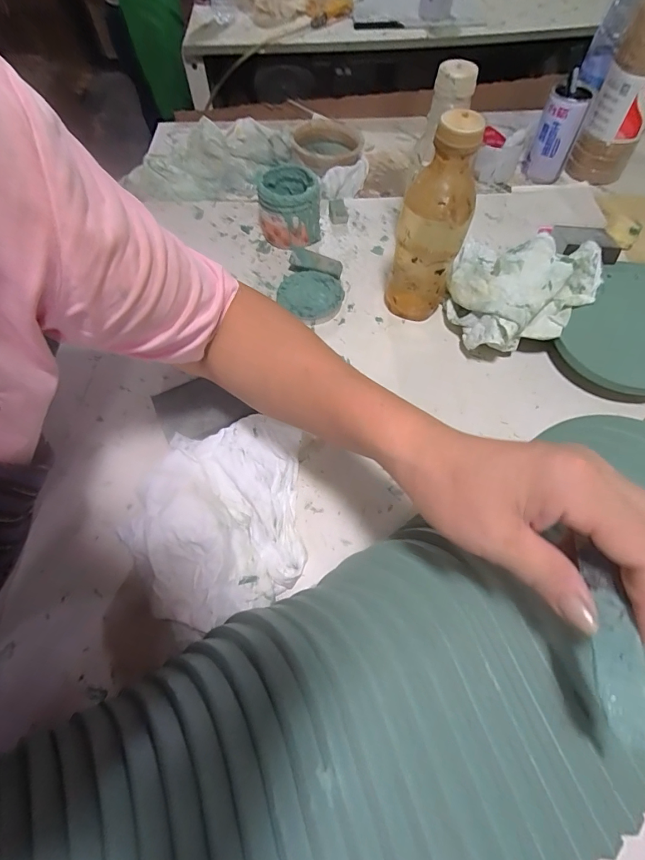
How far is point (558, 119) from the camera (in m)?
0.62
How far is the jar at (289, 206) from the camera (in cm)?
57.3
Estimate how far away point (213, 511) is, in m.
0.34
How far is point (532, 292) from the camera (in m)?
0.43
